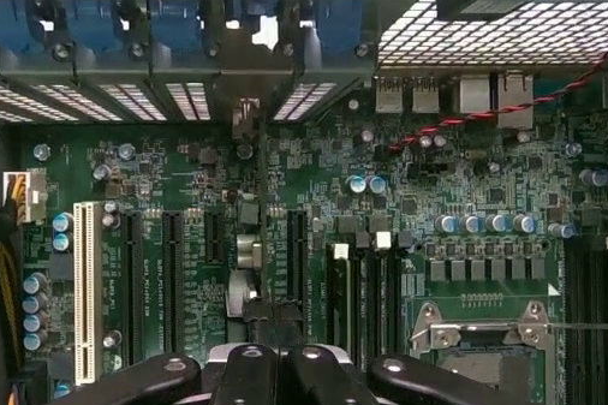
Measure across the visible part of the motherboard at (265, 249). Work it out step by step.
Physical span: about 28.2 cm
Opposite edges: (23, 246), (584, 254)
Span in pixels = sqrt((584 - 23)^2 + (254 - 246)^2) = 561 px
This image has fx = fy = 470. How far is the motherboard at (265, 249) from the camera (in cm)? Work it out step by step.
Depth = focal length * physical span / span in pixels = 470 * 28.2 / 561 = 23.6 cm
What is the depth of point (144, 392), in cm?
9.2
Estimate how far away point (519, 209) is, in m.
0.241
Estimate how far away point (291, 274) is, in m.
0.234
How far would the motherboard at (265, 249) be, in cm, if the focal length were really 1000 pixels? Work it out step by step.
Depth = focal length * physical span / span in pixels = 1000 * 28.2 / 561 = 50.3 cm
